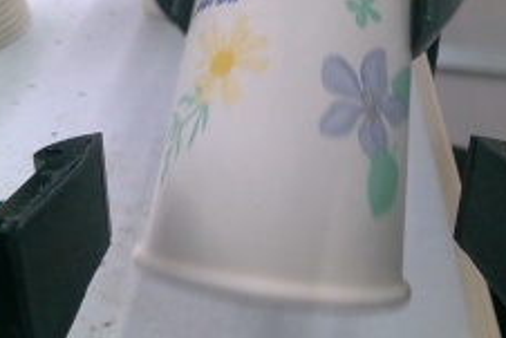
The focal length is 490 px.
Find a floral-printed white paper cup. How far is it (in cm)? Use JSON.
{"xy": [276, 227], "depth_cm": 9.3}
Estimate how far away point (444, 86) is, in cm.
117.6
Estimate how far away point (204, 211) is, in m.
0.098
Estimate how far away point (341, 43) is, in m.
0.102
